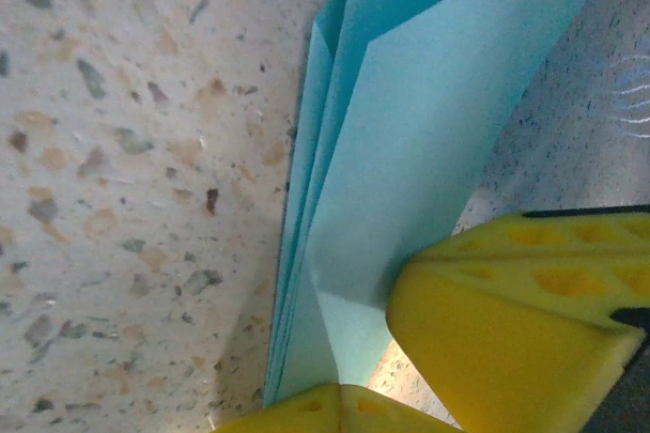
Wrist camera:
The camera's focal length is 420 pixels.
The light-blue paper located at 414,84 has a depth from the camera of 76 mm.
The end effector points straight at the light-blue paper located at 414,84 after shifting 13 mm right and 66 mm up.
